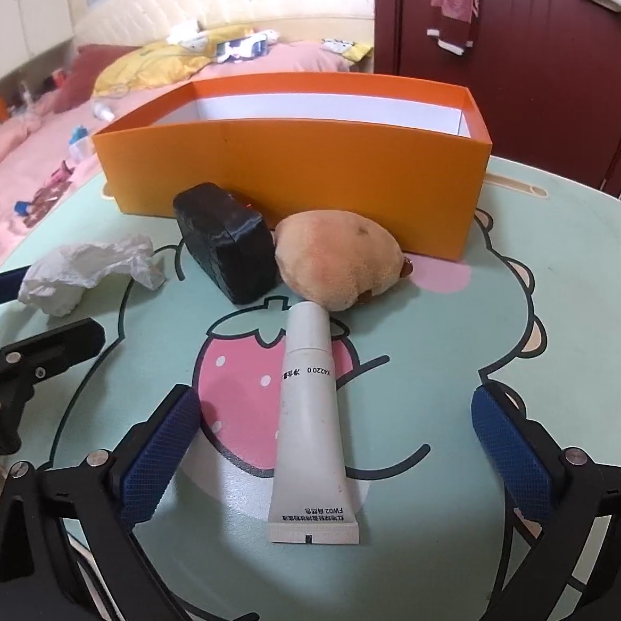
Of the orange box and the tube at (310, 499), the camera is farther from the orange box.
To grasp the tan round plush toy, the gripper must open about five centimetres.
